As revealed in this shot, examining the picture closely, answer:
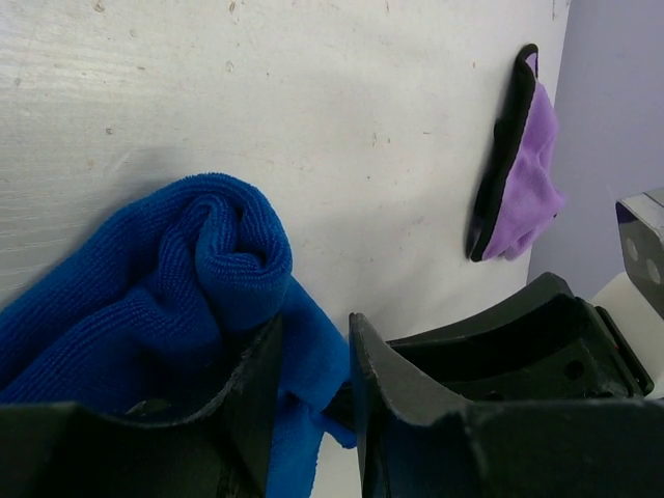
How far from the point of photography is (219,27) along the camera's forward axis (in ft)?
0.430

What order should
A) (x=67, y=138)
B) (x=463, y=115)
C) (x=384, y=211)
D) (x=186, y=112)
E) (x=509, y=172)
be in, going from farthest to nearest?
(x=509, y=172) → (x=463, y=115) → (x=384, y=211) → (x=186, y=112) → (x=67, y=138)

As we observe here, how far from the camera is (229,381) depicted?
0.085 metres

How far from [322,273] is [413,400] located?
0.428ft

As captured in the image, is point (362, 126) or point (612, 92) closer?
point (362, 126)

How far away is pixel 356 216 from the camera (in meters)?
0.215

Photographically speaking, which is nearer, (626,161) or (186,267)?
(186,267)

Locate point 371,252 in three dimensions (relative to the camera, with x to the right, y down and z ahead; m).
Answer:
(0.019, 0.000, 0.234)

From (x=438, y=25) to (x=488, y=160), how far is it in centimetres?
15.4

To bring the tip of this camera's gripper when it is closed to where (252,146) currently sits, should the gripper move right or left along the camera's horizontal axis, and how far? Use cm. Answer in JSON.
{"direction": "left", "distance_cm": 2.4}

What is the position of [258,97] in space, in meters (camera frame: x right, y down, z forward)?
(-0.030, -0.058, 0.149)

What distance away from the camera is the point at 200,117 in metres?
0.132

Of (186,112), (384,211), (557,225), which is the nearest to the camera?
(186,112)

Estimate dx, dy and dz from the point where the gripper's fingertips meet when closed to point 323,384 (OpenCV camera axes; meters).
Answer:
(0.002, 0.028, 0.011)

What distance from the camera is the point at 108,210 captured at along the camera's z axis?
11.4 centimetres

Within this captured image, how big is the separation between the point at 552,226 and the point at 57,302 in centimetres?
68.2

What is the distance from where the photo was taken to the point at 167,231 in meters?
0.108

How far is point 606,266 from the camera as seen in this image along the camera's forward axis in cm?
60.8

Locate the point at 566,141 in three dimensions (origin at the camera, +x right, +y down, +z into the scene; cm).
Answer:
(34.1, -16.6, 59.8)

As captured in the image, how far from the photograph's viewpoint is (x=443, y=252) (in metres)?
0.324

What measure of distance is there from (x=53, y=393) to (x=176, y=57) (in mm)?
98

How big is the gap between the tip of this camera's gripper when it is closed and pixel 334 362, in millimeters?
27

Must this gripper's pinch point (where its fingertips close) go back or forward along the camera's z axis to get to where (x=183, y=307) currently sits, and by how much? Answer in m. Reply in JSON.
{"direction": "back", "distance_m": 0.043}

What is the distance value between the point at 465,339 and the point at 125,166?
159 millimetres

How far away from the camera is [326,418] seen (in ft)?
0.604

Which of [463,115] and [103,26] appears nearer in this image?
[103,26]

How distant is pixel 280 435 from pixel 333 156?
12.3 cm
